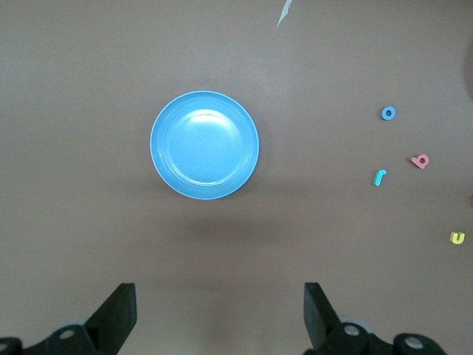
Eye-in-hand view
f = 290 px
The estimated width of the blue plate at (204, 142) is 0.19 m.
